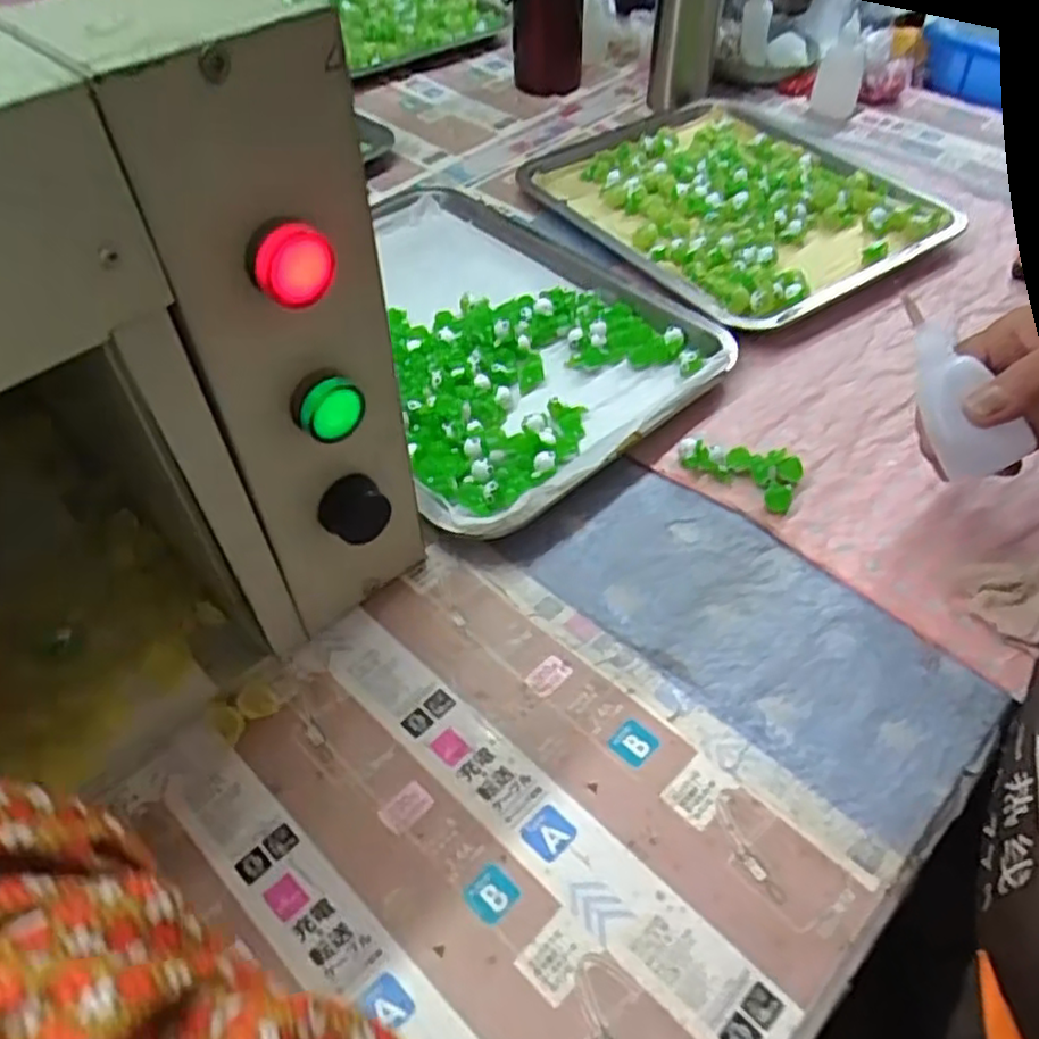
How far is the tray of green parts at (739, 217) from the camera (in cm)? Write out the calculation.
Edges: (516, 173), (965, 228)
True span ~ 37.0 cm
Span in pixels = sqrt((965 - 516)**2 + (228 - 173)**2) = 452 px
Focal length ~ 810 px
Distance = focal length * true span / span in pixels = 810 * 37.0 / 452 = 66.3 cm
